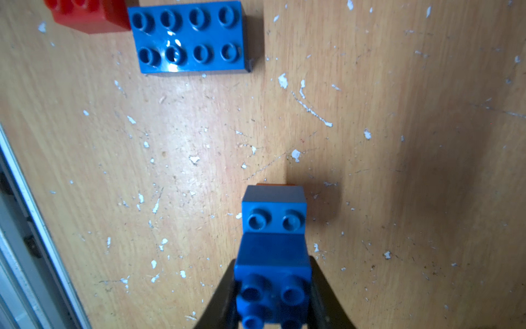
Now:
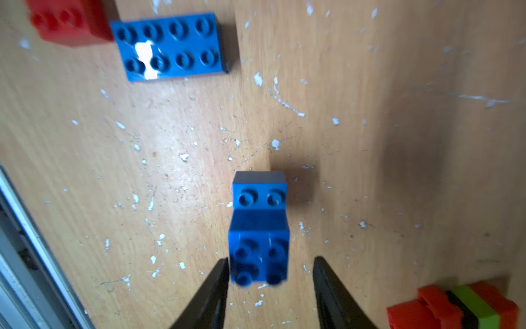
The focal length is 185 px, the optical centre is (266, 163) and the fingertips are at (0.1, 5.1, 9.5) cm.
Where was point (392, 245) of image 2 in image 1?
[420, 282]
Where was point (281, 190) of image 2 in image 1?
[300, 212]
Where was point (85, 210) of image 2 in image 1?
[89, 205]
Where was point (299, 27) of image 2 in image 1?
[336, 25]
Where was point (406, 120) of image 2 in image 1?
[454, 140]
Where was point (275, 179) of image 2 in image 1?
[293, 198]
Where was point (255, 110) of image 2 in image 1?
[276, 114]
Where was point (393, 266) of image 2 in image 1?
[418, 305]
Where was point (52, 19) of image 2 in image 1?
[67, 1]
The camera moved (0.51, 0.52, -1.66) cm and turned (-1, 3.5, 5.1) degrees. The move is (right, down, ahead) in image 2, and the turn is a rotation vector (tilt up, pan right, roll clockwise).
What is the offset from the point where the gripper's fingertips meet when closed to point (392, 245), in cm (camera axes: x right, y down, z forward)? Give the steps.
In image 1: (420, 282)
Lens distortion: small
With the camera's turn undone = (420, 282) rotated by (1, -3.5, -5.1) degrees = (409, 259)
Disparity in x = 409 - 392 = 17 px
Pixels from centre = 409 - 266 = 143 px
Depth = (focal length * move right - pixels from centre * move ahead) / disparity = (185 * 0.51 - 143 * (-1.66)) / 17 = (94.35 - (-237.38)) / 17 = 331.73 / 17 = 19.5 cm
Right of the camera ~ 13.3 cm
Down from the camera ~ 8.1 cm
Offset = (right, down, depth) - fingertips = (13.3, 8.1, 19.5) - (0.1, 5.1, 9.5) = (13.2, 3.0, 10.0) cm
Would the fingertips close on that exact spot? no
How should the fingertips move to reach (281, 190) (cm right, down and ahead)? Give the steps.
In image 1: (300, 212)
Lens distortion: small
With the camera's turn undone = (300, 212) rotated by (1, -3.5, -5.1) degrees = (292, 205)
Disparity in y = 205 - 190 = 15 px
Pixels from centre = 205 - 163 = 42 px
Depth = (focal length * move down - pixels from centre * move ahead) / disparity = (185 * 0.52 - 42 * (-1.66)) / 15 = (96.2 - (-69.72)) / 15 = 165.92 / 15 = 11.1 cm
Right of the camera = (x - centre x) * depth / focal length = (281 - 266) * 11.1 / 185 = 0.9 cm
Down from the camera = (y - centre y) * depth / focal length = (190 - 163) * 11.1 / 185 = 1.6 cm
Offset = (right, down, depth) - fingertips = (0.9, 1.6, 11.1) - (0.1, 5.1, 9.5) = (0.8, -3.5, 1.6) cm
Would the fingertips close on that exact spot? no
